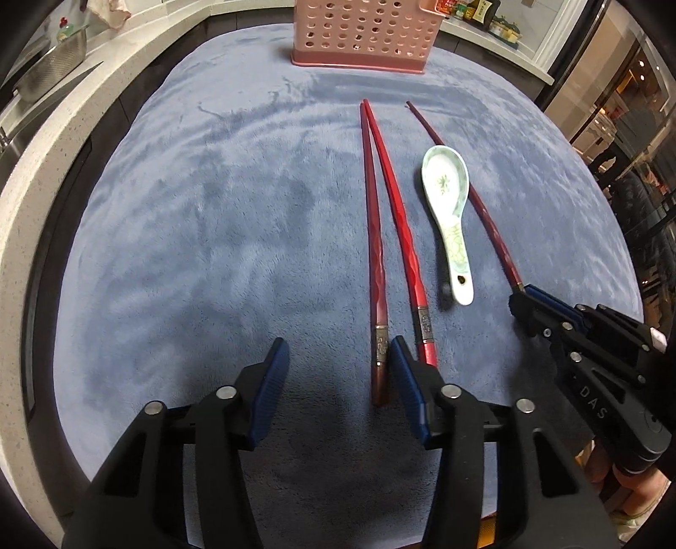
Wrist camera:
**Question:** Tell me the distance from the camera to the spot at pixel (200, 374). Answer in a sentence.
**Answer:** The photo places the spot at pixel (200, 374) at a depth of 4.3 inches.

**Question:** How far is the spot at pixel (525, 151) from where the picture was taken? Tell me briefly.
**Answer:** The spot at pixel (525, 151) sits 8.9 inches from the camera.

**Question:** Which of the spot at pixel (183, 247) and the spot at pixel (557, 226) is at the front, depth-wise? Answer in a sentence.
**Answer:** Of the spot at pixel (183, 247) and the spot at pixel (557, 226), the camera is closer to the spot at pixel (183, 247).

**Question:** I'd like to know how much farther the spot at pixel (168, 109) is than the spot at pixel (317, 349) from where the camera is. Answer in a sentence.
**Answer:** The depth offset of the spot at pixel (168, 109) relative to the spot at pixel (317, 349) is 2.7 inches.

**Question:** Estimate depth: the spot at pixel (175, 280). Answer in a sentence.
**Answer:** Measured from the camera, the spot at pixel (175, 280) is 4.8 inches away.

